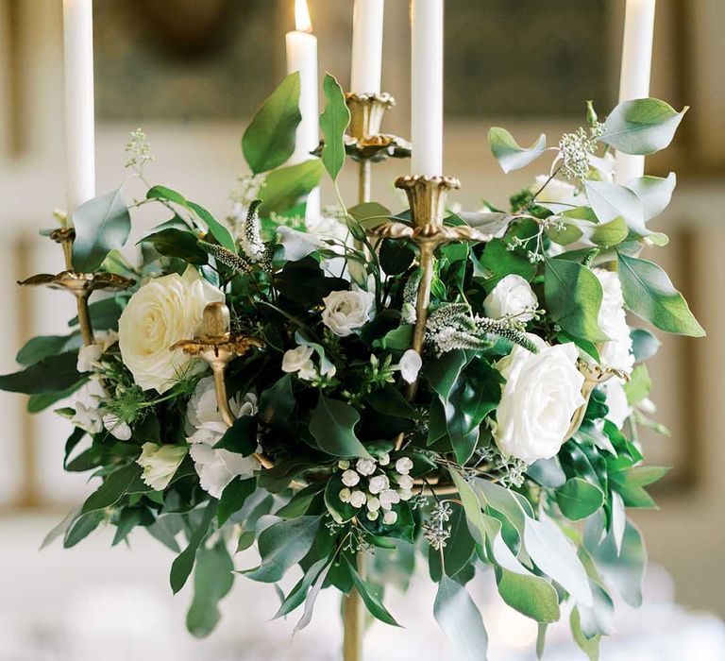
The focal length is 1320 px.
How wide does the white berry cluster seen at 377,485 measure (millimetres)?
~49 millimetres.
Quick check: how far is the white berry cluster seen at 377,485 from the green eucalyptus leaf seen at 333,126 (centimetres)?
~26.4 centimetres.
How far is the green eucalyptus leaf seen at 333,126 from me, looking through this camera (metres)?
~0.968 metres.
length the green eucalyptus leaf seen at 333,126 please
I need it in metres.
~0.077 metres.
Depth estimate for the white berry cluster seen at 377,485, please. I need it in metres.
~0.930 metres.
